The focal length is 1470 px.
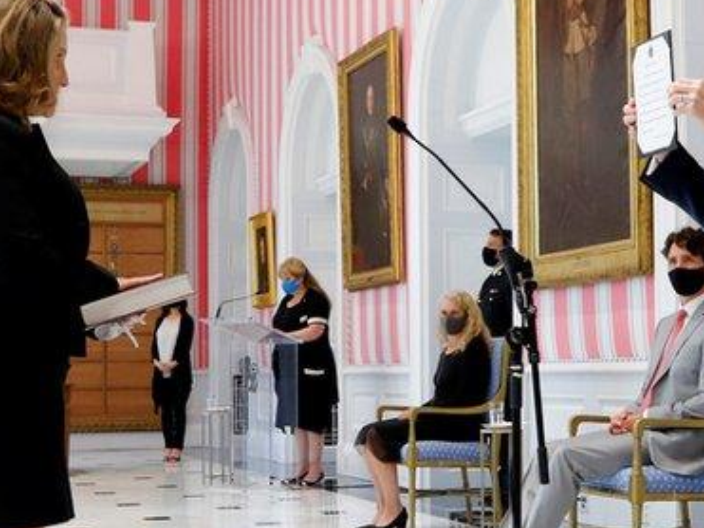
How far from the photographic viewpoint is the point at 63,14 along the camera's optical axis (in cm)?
265

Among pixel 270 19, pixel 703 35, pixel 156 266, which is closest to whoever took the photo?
pixel 703 35

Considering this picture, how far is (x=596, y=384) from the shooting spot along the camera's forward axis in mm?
6980

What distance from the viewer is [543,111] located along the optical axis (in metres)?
7.45

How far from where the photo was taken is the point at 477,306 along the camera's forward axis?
7.15 metres

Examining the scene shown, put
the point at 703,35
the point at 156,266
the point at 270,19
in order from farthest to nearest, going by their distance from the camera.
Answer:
the point at 156,266 > the point at 270,19 > the point at 703,35

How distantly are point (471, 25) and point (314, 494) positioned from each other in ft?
9.67

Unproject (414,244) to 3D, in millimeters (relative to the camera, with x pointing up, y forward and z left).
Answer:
(120, 9096, -385)

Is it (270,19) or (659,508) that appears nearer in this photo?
(659,508)

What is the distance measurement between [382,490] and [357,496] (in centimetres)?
172

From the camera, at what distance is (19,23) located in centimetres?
256

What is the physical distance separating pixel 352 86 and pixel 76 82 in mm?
3523

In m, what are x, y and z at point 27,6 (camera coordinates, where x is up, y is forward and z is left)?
(0.45, 2.57, 0.56)

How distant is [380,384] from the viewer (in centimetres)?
973

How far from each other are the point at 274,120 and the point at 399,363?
3418 millimetres

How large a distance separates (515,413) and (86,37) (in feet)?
34.6

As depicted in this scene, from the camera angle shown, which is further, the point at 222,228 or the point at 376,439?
the point at 222,228

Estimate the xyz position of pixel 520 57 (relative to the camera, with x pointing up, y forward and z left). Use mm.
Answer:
(1061, 7696, -872)

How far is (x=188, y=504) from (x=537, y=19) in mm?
3348

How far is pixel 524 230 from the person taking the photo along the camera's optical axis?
7.74 metres

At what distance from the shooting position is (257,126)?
12.8 meters

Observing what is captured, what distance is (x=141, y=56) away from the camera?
13.1 meters
